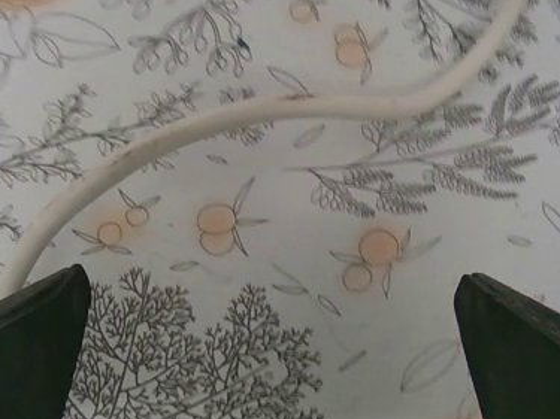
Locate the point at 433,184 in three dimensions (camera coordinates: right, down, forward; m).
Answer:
(0.046, -0.008, 0.177)

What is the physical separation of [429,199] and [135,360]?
0.317 ft

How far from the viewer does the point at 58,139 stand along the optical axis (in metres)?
0.170

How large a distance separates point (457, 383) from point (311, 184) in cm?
7.1

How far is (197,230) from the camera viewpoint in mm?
169

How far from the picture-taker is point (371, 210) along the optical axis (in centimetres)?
17.4

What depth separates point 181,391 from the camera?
161 mm

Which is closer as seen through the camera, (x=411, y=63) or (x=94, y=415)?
(x=94, y=415)

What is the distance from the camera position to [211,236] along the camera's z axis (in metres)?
0.169

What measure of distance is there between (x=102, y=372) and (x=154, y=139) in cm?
6.7

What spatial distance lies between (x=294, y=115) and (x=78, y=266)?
0.076 m

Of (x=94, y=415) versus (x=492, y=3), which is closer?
(x=94, y=415)

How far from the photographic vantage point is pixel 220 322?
0.542 ft

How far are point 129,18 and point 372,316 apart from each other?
0.377 ft

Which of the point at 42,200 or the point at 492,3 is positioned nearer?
the point at 42,200

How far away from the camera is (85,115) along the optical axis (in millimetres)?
172

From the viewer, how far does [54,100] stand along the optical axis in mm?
172

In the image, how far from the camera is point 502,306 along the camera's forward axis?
120 mm

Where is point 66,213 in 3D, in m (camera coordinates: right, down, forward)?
(-0.061, 0.001, 0.167)

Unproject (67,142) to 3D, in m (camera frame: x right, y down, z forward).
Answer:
(-0.062, -0.019, 0.170)
